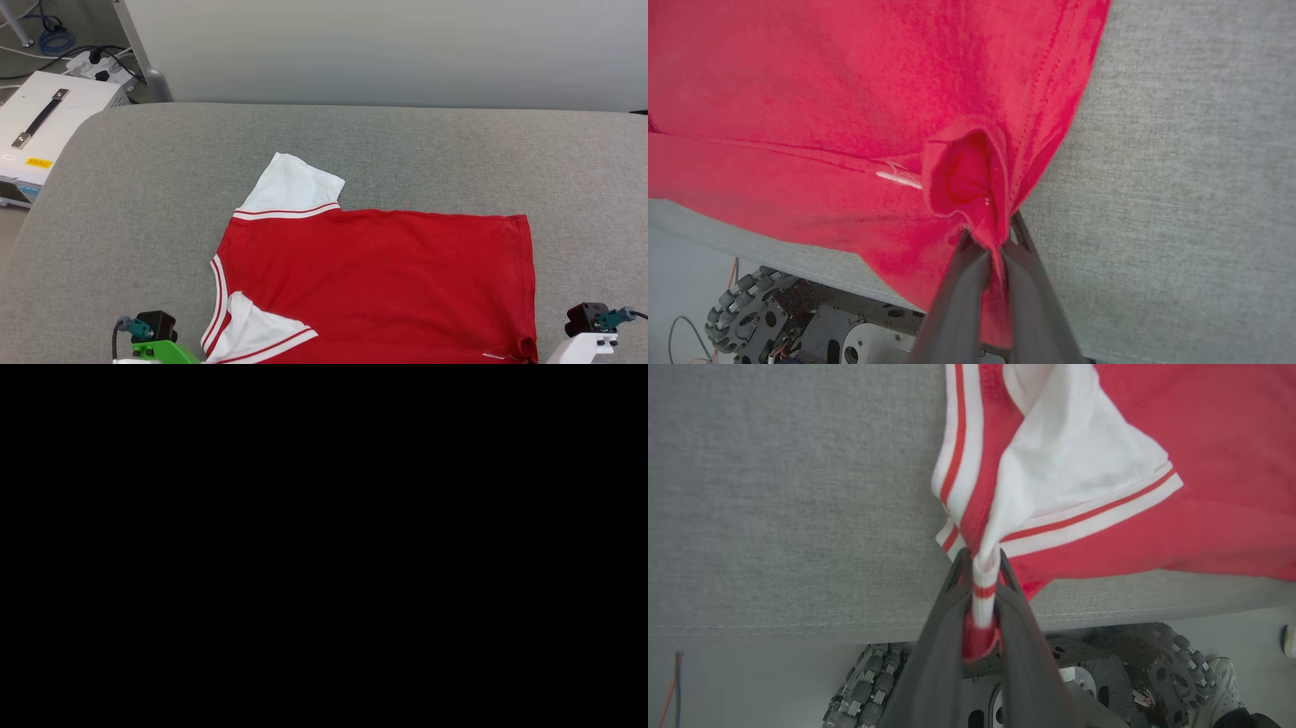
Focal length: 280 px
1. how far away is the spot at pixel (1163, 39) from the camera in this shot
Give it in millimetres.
93 mm, roughly.
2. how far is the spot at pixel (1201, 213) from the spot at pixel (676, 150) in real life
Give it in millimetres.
About 287 mm, straight-line.
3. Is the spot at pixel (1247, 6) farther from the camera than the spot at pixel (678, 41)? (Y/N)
N
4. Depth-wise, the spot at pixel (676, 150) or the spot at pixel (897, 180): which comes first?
Should be the spot at pixel (897, 180).
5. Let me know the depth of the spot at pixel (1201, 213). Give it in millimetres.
That's 94 mm.
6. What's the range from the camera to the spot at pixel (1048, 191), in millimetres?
Roughly 111 mm.
